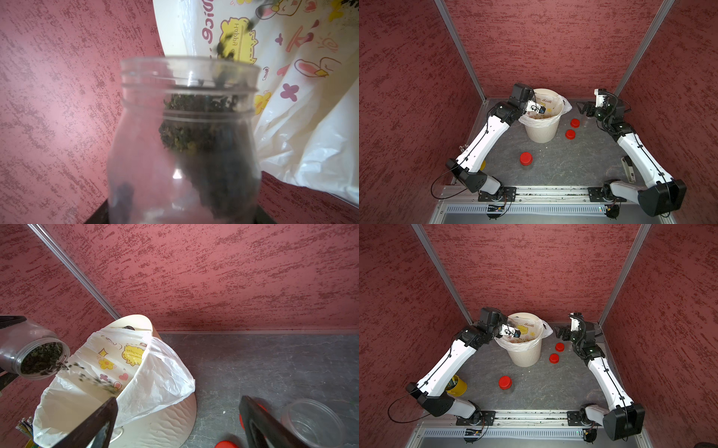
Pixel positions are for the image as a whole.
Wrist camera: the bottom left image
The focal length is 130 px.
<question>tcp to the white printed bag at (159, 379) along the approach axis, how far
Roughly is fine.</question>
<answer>0.08m ahead.</answer>
